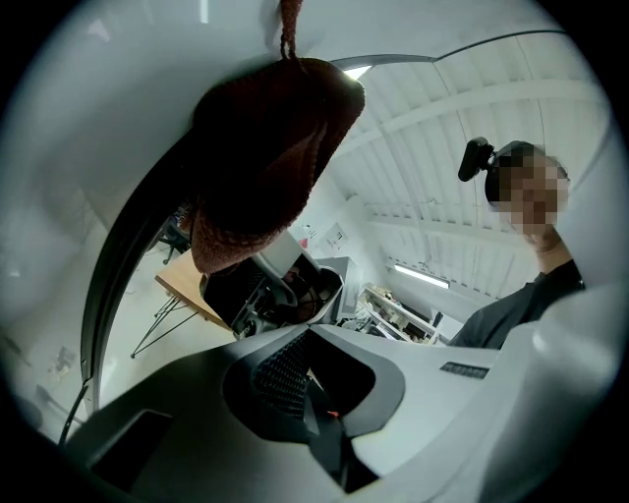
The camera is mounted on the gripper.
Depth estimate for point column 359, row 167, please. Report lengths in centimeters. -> 217.8 centimeters.
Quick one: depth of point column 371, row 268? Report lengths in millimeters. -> 3437 millimeters.
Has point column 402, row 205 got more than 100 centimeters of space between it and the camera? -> Yes.
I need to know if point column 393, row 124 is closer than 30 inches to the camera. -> No.
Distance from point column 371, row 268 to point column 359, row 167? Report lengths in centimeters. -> 231.4 centimeters.
